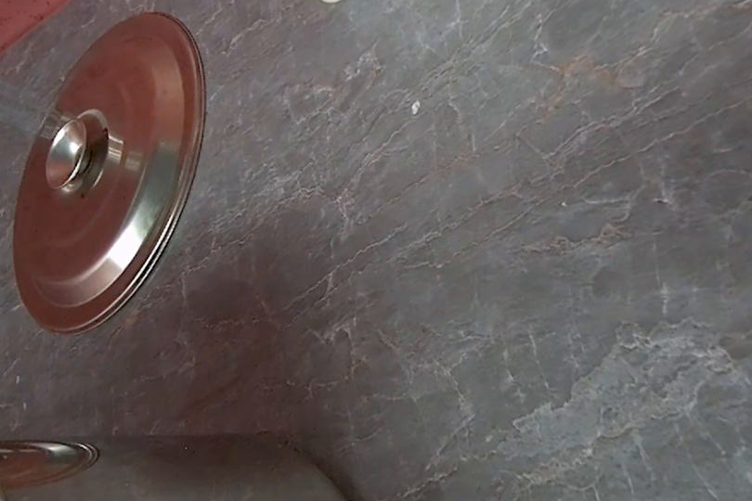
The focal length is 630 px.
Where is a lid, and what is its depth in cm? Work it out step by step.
Position in the image: (117, 147)
Opposite edges: (41, 325), (176, 21)
Span in the image = sqrt((176 - 41)^2 + (325 - 21)^2) = 333 px
True span: about 26.0 cm
Depth = focal length * true span / span in the image = 630 * 26.0 / 333 = 49.2 cm
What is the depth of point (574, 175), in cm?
29.9
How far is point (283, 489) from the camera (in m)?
0.285
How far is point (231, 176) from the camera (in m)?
0.440
